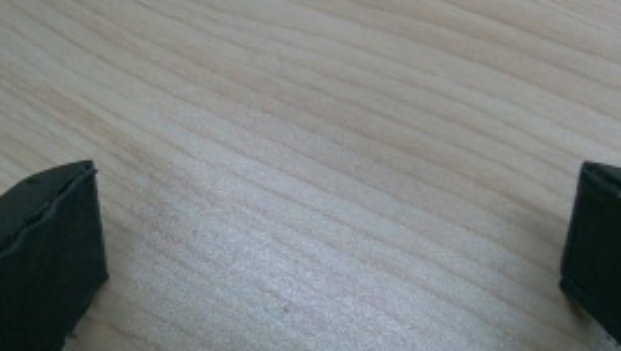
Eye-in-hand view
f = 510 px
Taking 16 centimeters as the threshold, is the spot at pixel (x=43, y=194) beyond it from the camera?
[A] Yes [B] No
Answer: B
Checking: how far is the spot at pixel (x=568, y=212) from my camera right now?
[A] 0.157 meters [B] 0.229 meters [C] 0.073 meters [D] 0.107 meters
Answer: D
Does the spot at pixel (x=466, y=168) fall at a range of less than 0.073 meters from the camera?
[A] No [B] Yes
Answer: A
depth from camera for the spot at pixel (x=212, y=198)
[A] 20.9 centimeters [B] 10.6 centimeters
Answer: B
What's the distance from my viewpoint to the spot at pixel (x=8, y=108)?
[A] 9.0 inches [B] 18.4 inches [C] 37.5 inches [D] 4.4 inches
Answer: D
